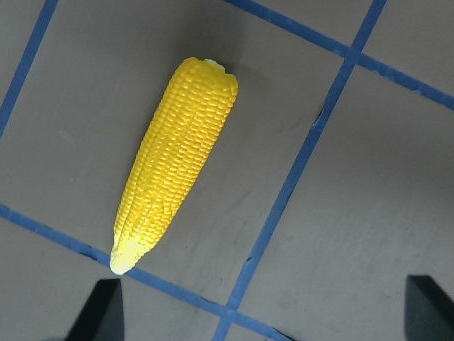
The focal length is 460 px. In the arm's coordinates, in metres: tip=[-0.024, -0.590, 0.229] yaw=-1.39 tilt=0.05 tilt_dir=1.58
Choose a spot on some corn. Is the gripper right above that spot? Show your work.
Corn: at (199, 95)
Where the gripper would land: (251, 164)
Gap right in the image ≈ -0.038 m
Gap up in the image ≈ 0.060 m
Image right, in the arm's axes = (cos(yaw), sin(yaw)) = (cos(-1.39), sin(-1.39)) = (0.180, -0.984)
Image up, in the arm's axes = (-sin(yaw), cos(yaw)) = (0.984, 0.180)
Move = gap right × image right + gap up × image up = -0.038 × (0.180, -0.984) + 0.060 × (0.984, 0.180) = (0.052, 0.048) m
Target = tip + move = (-0.024, -0.590) + (0.052, 0.048) = (0.028, -0.542) m
Length of the move = √(0.052² + 0.048²) = 0.071 m
Lined up (within 0.02 m)? 0.071 ≥ 0.02, so no
